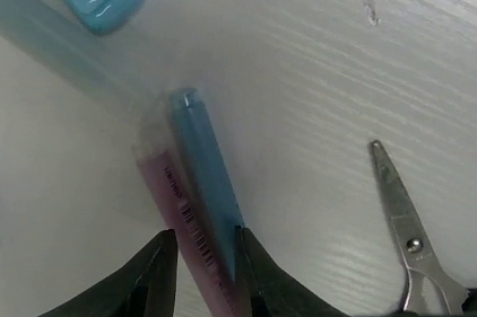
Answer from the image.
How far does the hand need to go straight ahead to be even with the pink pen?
About 2.2 cm, forward only.
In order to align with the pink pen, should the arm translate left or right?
Left!
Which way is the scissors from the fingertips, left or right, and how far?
9.1 cm right, more or less.
